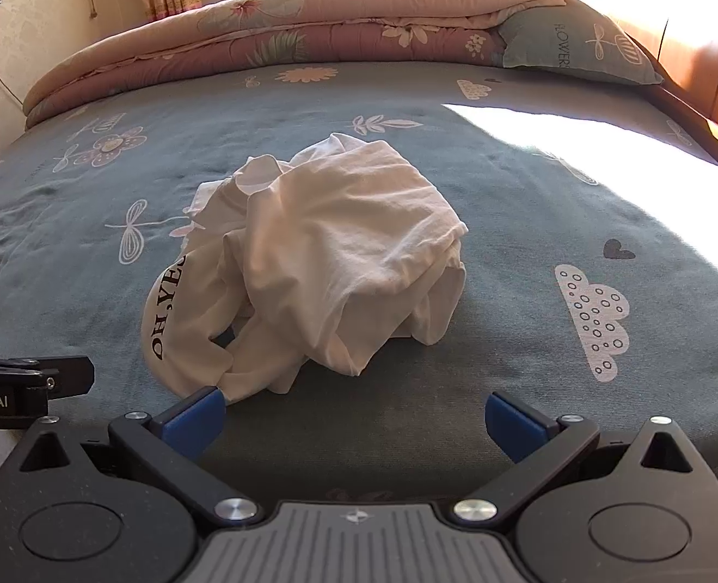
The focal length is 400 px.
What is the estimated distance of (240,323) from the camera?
292mm

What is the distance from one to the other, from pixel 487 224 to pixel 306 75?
67.7 centimetres

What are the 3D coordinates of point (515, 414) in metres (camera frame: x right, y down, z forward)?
(0.048, 0.037, 0.113)

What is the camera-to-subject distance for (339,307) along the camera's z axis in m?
0.232

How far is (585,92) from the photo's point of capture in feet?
2.508

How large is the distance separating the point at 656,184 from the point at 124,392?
0.710m

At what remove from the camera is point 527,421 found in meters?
0.106

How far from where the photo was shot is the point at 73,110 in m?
1.004

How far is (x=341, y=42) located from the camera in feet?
3.007

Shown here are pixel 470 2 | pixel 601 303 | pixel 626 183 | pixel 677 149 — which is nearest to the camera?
pixel 601 303

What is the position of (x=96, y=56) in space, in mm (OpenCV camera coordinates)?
(-862, -784, 965)

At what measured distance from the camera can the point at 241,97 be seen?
77.5 cm

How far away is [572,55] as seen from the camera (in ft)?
2.455

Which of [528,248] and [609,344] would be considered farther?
[528,248]

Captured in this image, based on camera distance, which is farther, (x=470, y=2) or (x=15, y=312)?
(x=470, y=2)

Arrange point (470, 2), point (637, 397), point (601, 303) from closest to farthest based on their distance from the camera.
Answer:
point (637, 397)
point (601, 303)
point (470, 2)

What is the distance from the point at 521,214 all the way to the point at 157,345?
384 mm

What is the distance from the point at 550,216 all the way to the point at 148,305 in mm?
409

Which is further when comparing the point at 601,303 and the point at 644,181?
the point at 644,181

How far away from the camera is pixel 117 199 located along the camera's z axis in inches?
19.97

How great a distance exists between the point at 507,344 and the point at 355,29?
0.954 meters

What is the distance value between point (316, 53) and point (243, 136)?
0.495 meters

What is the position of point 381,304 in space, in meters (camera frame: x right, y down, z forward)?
(0.014, 0.008, 0.247)
